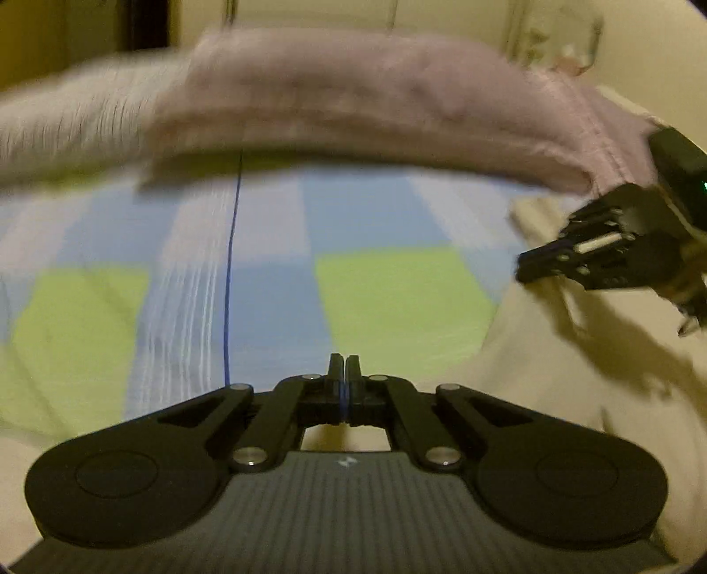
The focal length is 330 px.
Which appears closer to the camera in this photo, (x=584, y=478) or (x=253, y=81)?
(x=584, y=478)

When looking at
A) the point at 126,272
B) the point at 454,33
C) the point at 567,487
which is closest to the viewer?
the point at 567,487

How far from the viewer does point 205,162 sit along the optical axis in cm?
33.4

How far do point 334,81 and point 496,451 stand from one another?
394 mm

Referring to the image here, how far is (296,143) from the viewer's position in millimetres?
366

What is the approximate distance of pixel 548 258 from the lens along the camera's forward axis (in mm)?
241

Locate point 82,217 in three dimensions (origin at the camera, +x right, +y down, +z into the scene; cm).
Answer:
(-26.6, -7.5, 24.9)

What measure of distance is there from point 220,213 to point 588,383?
13.62 inches

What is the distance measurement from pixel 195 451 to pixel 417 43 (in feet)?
1.724

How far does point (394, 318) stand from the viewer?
0.232 meters

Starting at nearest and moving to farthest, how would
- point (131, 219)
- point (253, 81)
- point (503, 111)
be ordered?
1. point (131, 219)
2. point (253, 81)
3. point (503, 111)

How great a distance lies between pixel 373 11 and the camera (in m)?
1.424

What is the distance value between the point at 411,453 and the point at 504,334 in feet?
0.658

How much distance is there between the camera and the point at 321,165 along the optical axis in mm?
356

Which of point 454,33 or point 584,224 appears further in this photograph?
point 454,33

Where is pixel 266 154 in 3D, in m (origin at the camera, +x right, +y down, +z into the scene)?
(-0.095, -0.162, 0.360)

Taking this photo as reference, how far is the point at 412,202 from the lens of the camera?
1.097ft

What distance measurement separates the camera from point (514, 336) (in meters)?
0.234

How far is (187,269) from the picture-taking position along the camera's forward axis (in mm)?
231

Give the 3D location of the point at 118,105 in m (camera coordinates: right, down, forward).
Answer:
(-0.257, -0.210, 0.263)

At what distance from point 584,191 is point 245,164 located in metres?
0.572

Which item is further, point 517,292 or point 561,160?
point 561,160

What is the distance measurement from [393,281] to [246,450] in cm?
20.4
